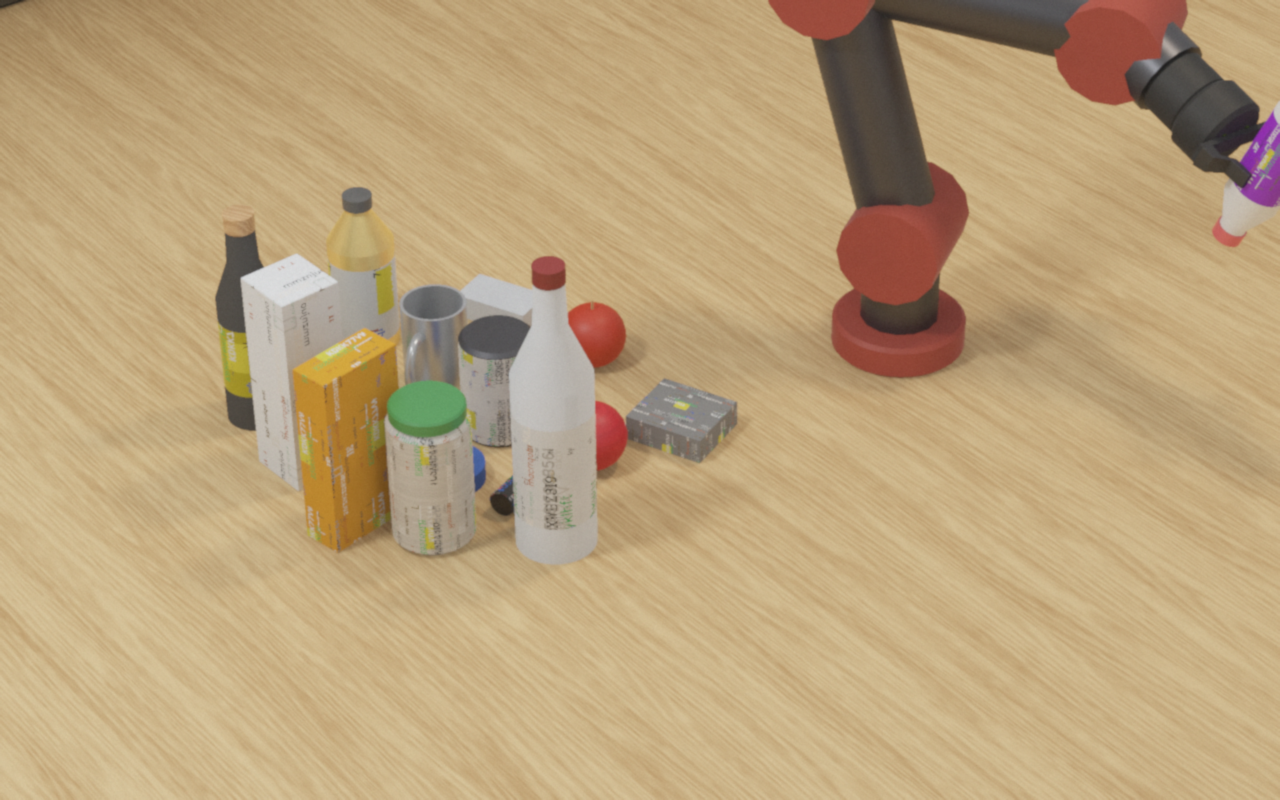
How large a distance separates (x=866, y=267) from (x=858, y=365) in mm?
112

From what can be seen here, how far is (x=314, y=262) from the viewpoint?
312.5cm

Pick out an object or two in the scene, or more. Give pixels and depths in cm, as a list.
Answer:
- mug (432, 333): 285.9 cm
- box (681, 420): 283.6 cm

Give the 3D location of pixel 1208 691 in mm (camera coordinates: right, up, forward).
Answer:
(492, -252, 2549)

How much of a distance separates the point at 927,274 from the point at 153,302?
0.810m

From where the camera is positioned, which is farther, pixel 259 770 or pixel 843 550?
pixel 843 550

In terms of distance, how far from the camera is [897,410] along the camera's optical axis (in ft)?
9.500

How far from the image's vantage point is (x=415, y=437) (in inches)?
103.76

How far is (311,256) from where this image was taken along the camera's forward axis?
313.5 cm

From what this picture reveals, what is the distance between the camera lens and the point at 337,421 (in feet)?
8.665

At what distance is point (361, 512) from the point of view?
2719 millimetres

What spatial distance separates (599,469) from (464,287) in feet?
1.079

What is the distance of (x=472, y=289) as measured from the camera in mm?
3033

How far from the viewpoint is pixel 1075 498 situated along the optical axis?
9.108ft

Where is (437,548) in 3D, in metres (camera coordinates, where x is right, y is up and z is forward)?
(-0.186, -0.136, 2.701)

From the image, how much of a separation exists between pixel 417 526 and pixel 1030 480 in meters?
0.586

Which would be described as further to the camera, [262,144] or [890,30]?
[262,144]

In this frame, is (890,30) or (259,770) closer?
(259,770)
